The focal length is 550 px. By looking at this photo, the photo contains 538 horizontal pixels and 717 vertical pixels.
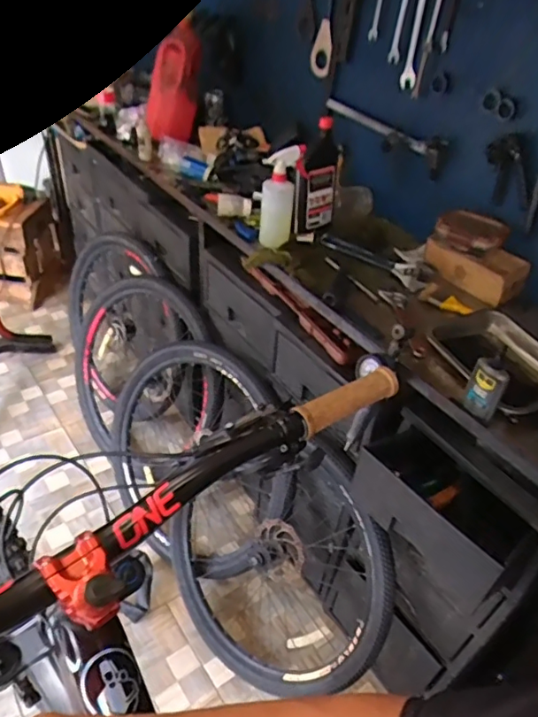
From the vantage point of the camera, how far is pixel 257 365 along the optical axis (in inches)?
57.15

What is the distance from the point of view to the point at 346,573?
1270 mm

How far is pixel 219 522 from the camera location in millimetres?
1585

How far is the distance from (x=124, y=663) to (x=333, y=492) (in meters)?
0.824

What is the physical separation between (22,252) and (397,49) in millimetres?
1839

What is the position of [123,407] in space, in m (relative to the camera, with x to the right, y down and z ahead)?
(-0.429, 0.147, 1.630)

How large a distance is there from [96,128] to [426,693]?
6.154 ft

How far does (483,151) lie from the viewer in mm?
1112

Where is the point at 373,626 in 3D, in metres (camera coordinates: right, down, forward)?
(0.218, 0.557, 1.108)

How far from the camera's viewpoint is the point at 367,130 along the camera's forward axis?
1.389 meters

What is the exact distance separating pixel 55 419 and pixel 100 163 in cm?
90.8

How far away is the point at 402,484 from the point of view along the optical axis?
915 millimetres

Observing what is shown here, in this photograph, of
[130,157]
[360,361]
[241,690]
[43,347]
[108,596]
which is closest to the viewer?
[108,596]

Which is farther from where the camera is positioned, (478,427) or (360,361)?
(360,361)

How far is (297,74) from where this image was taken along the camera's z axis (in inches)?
62.12

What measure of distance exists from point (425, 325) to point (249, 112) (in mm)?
1057

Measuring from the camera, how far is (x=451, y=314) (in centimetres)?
112.4

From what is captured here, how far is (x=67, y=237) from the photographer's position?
2705mm

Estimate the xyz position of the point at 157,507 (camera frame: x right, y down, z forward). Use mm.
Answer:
(-102, 138, 503)

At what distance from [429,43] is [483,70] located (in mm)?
162

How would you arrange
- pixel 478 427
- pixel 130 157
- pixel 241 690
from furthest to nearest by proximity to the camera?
pixel 130 157 > pixel 241 690 > pixel 478 427

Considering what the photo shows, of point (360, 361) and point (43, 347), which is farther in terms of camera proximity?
point (43, 347)

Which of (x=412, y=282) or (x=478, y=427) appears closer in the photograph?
(x=478, y=427)
